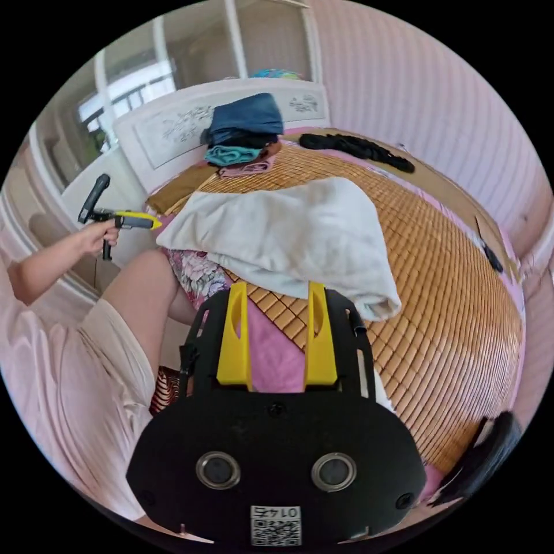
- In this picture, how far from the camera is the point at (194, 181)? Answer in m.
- around 0.538 m
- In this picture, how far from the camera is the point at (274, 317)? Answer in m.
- around 0.289 m
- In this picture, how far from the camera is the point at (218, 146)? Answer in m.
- around 0.452 m
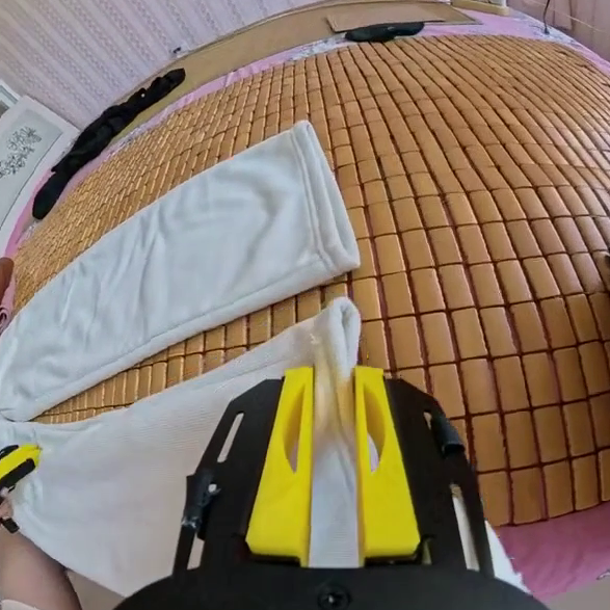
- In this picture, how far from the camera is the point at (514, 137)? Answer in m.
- around 0.244 m
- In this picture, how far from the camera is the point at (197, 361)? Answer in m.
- around 0.249 m
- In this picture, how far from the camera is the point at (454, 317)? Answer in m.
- around 0.186 m
